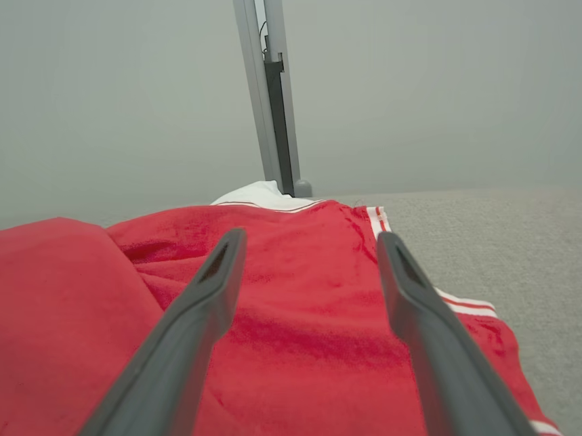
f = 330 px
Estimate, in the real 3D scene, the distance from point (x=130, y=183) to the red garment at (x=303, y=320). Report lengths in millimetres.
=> About 693 millimetres, straight-line.
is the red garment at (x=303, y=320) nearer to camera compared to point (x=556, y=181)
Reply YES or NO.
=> YES
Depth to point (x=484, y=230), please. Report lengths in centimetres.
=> Roughly 29.1 centimetres.
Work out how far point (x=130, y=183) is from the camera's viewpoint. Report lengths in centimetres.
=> I'd say 77.4 centimetres.
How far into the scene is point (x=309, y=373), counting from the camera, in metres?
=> It's about 0.181 metres away.
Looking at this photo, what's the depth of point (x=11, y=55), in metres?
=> Looks like 0.683 metres.
